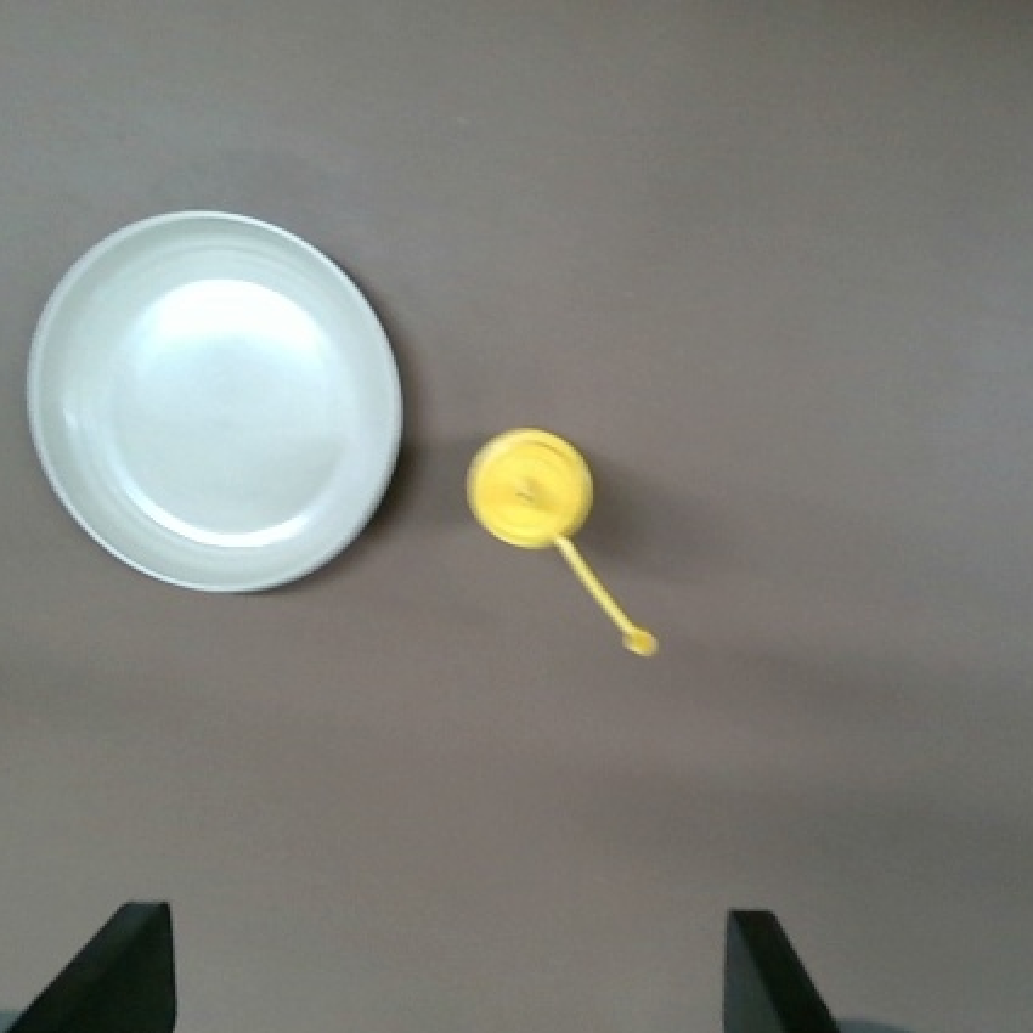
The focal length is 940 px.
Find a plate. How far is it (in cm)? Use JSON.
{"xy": [215, 387], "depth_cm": 51.5}
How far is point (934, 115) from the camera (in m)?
0.479
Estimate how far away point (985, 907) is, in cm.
55.4
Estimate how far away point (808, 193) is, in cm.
48.8
